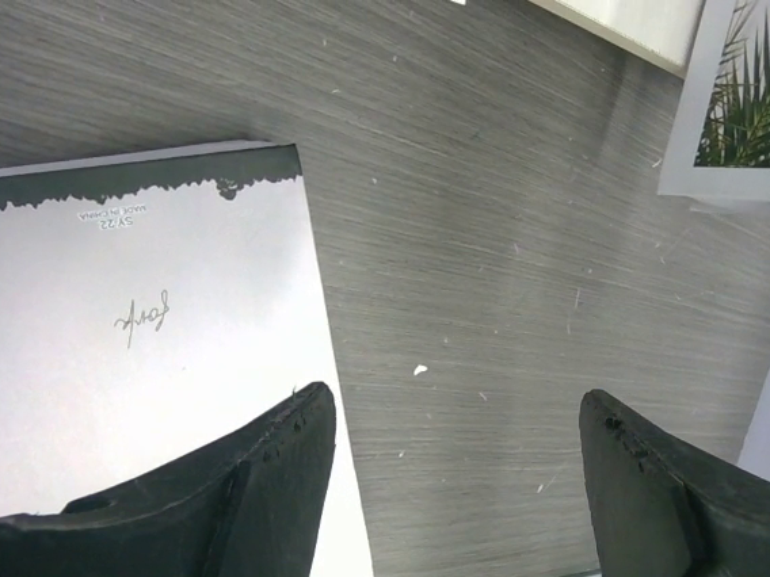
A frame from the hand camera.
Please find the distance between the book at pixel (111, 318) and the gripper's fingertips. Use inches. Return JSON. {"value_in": 7.3}
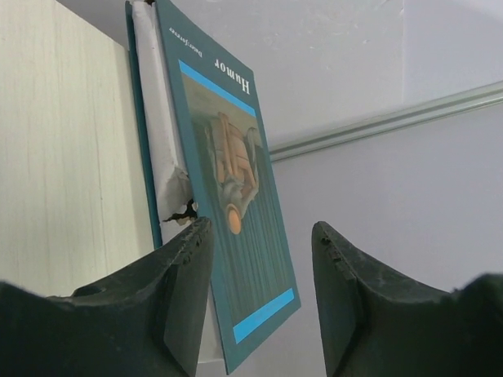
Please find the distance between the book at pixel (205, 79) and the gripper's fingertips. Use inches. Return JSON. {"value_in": 7.2}
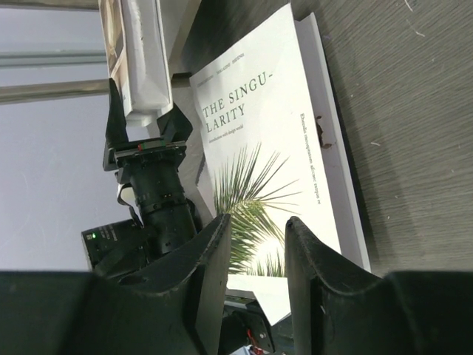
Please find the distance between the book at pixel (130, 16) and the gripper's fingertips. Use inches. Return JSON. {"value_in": 10.8}
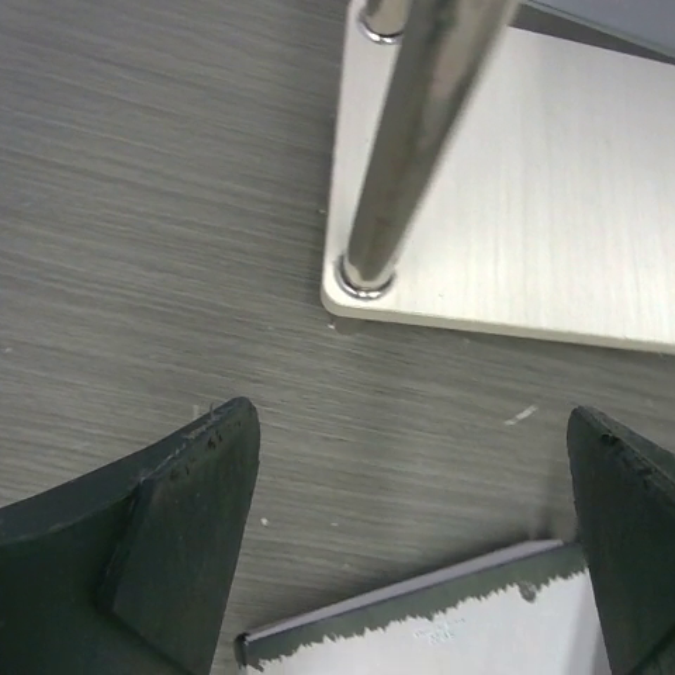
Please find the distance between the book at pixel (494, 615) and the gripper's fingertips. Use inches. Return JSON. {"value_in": 7.5}
